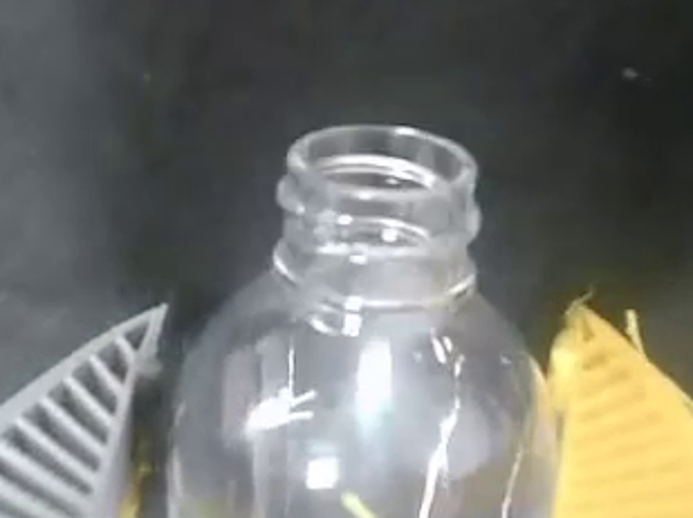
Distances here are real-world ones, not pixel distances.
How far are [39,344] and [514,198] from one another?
6.3 centimetres

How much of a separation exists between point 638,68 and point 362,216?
0.040 m

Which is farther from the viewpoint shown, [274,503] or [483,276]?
[483,276]

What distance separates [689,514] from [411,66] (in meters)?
0.055

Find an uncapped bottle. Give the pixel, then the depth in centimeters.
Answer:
(355, 501), 9.6 centimeters

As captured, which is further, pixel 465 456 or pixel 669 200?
pixel 669 200

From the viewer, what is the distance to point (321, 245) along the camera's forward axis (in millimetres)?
100

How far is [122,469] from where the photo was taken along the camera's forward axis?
0.106 meters

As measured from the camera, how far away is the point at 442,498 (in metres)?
0.099

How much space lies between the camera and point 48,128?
118mm

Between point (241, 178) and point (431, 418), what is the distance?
1.56 inches

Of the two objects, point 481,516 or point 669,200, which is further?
point 669,200

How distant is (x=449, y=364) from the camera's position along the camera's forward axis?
101mm

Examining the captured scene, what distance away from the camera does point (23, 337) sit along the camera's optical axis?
5.16 inches

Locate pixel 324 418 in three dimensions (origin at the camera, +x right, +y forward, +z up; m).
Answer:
(-0.002, 0.097, -0.015)

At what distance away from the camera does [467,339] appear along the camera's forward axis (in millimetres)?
104

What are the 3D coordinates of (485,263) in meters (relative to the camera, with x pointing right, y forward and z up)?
(0.017, 0.128, -0.001)

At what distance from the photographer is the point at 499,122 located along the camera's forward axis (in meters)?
0.120
